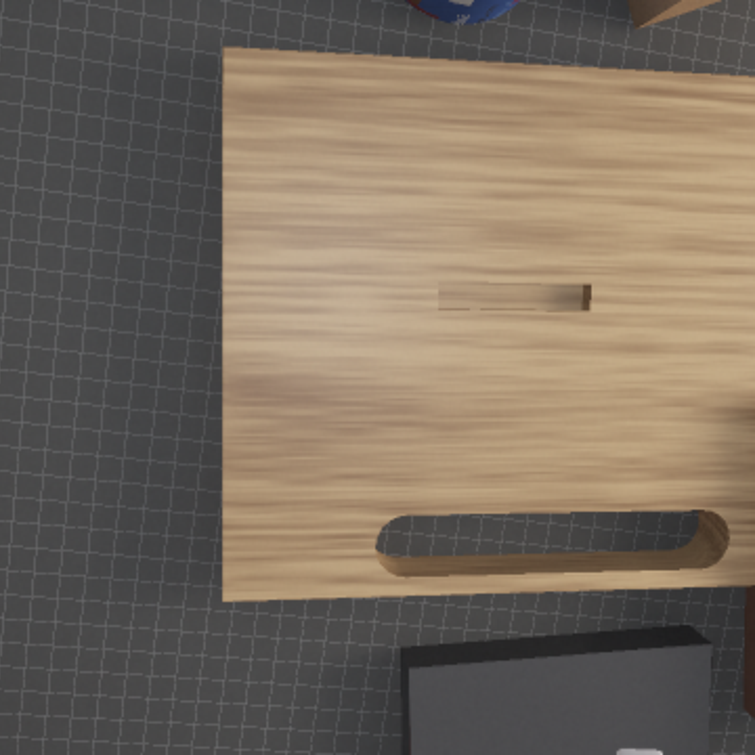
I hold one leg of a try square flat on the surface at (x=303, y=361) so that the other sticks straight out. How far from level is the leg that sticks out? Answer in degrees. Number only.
90

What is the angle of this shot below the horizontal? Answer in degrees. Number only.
79

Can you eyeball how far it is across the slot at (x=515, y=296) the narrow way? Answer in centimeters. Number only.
1.0

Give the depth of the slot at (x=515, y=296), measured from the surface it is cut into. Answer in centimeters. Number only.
0.8

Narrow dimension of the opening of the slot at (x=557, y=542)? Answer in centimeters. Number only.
2.5

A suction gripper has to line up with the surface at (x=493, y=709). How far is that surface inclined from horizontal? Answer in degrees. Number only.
0

